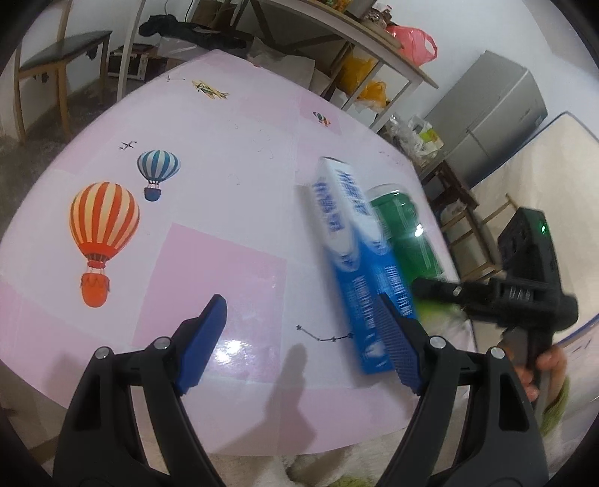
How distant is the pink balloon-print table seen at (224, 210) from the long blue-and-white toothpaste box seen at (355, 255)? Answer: 4.4 inches.
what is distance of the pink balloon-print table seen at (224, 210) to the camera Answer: 7.1 inches.
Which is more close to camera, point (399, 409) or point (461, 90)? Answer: Point (399, 409).
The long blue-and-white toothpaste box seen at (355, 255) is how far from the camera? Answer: 6.9 inches.
